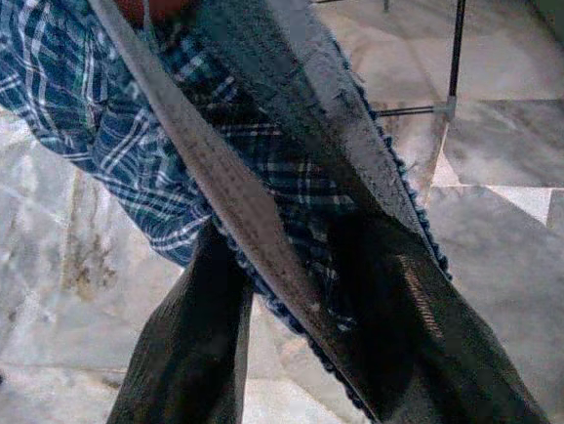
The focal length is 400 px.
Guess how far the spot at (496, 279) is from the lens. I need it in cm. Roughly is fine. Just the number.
82
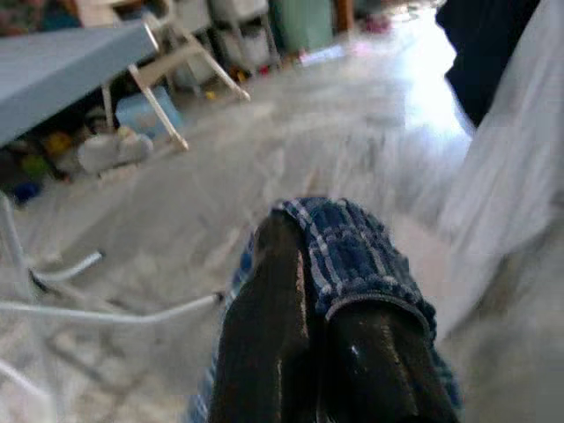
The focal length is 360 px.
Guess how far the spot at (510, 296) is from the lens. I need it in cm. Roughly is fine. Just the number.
89
